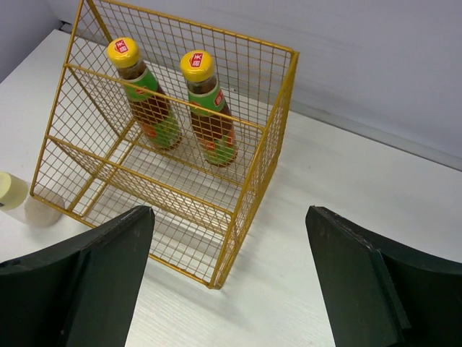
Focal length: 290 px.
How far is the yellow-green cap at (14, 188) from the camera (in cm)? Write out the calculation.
Real size ≈ 4.6 cm
Opposite edges: (14, 176), (14, 208)
Apparent size = 208 - 176 = 32 px
Distance = focal length * real size / apparent size = 290 * 4.6 / 32 = 41.7 cm
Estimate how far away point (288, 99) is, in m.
0.316
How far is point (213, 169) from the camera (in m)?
0.473
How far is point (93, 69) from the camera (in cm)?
60.0
